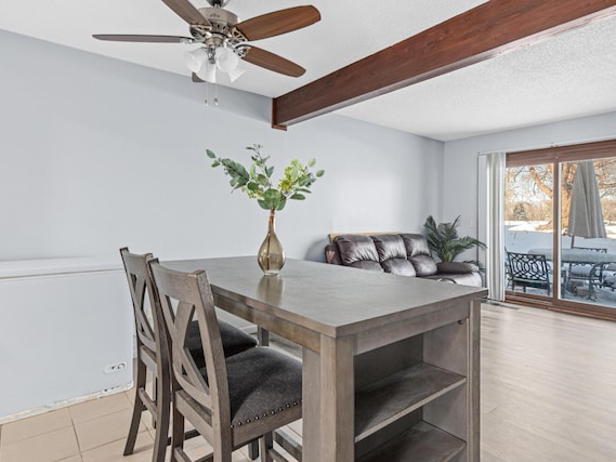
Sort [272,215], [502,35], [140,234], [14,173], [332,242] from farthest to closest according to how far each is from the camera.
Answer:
[332,242] > [140,234] > [14,173] > [502,35] > [272,215]

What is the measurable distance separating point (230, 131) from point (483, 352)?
3160mm

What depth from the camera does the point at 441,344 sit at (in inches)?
54.5

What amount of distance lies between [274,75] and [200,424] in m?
2.90

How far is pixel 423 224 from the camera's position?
5.66 metres

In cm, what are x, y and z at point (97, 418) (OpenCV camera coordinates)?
(-124, 111, 215)

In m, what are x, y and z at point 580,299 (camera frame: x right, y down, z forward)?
(3.53, 0.88, 4.54)

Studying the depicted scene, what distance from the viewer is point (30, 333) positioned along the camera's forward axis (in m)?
2.19

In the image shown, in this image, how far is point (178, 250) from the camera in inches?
130

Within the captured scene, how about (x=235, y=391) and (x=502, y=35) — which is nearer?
(x=235, y=391)

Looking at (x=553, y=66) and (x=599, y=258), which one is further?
(x=599, y=258)

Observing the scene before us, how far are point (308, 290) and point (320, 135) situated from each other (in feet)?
10.8

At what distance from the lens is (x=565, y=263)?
469 cm

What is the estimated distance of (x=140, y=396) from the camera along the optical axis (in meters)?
1.74

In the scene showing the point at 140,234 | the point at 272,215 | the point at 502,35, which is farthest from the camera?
the point at 140,234

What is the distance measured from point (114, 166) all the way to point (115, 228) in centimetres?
52

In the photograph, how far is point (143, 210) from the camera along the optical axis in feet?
10.2

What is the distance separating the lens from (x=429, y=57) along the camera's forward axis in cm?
244

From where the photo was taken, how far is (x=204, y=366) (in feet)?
4.91

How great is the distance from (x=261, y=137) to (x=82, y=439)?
290 centimetres

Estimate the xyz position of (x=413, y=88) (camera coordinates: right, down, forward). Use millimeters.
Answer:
(1029, -1398, 3463)

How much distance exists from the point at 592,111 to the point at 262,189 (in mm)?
4468

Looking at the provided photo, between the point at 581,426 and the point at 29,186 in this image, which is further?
the point at 29,186
